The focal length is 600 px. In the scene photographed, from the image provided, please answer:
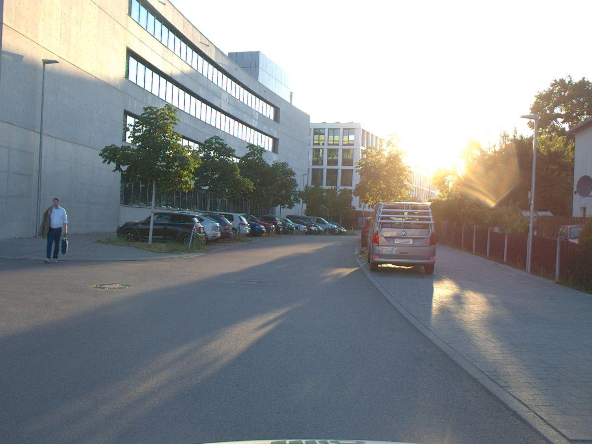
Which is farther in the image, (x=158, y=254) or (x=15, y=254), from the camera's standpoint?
(x=158, y=254)

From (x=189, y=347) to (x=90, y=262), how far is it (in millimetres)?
12212

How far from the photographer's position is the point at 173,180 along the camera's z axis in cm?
2387

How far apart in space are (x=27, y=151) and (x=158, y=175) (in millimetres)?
5573

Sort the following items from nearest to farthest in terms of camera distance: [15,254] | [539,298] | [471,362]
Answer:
[471,362] < [539,298] < [15,254]

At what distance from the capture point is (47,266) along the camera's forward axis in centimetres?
1630

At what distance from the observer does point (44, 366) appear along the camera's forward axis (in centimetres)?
603

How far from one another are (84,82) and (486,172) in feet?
73.5

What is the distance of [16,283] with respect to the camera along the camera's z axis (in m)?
12.7

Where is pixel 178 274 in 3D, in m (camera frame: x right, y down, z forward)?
(-3.01, 1.28, 15.24)

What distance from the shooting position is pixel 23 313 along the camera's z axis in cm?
925

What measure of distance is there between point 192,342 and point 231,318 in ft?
6.18

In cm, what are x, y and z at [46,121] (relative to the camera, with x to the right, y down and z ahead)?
(-1081, -415, 2565)

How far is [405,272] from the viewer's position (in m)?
17.4

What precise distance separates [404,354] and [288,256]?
52.5 feet

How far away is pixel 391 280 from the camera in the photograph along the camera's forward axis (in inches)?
595

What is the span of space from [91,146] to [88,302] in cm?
2152

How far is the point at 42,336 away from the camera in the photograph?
7.41 metres

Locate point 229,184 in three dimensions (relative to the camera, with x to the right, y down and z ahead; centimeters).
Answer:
(-364, -195, 3291)

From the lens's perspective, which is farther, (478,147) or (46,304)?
(478,147)

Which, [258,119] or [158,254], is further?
[258,119]

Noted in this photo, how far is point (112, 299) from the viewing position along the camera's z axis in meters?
10.8

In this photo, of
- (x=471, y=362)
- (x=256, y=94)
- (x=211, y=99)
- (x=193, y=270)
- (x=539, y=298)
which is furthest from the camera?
(x=256, y=94)
